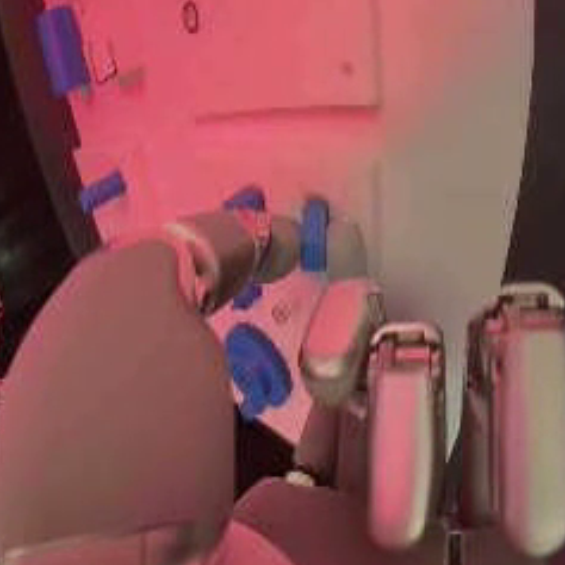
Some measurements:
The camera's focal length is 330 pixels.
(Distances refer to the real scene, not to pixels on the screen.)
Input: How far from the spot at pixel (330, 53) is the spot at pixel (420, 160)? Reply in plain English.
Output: Straight-line distance, the spot at pixel (420, 160) to the spot at pixel (330, 53): 4.5 cm.
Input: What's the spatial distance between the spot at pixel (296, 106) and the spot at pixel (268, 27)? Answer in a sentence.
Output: As the crow flies, the spot at pixel (296, 106) to the spot at pixel (268, 27) is 2.9 cm.
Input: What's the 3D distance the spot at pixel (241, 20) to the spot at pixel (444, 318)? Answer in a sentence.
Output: The direct distance between the spot at pixel (241, 20) and the spot at pixel (444, 318) works out to 13.5 cm.
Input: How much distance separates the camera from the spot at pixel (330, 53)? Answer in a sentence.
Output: The distance between the lens and the spot at pixel (330, 53) is 10.5 cm.
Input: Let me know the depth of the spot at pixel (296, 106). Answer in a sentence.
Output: Along the camera's viewing axis, the spot at pixel (296, 106) is 12.3 cm out.
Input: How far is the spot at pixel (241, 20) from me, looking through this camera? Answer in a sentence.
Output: Looking through the camera, the spot at pixel (241, 20) is about 11.9 cm away.
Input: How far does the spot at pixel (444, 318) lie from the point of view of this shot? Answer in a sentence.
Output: The z-distance from the camera to the spot at pixel (444, 318) is 12.9 cm.
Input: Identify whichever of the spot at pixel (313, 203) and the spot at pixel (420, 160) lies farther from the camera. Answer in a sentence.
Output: Depth comparison of the spot at pixel (313, 203) and the spot at pixel (420, 160): the farther is the spot at pixel (313, 203).
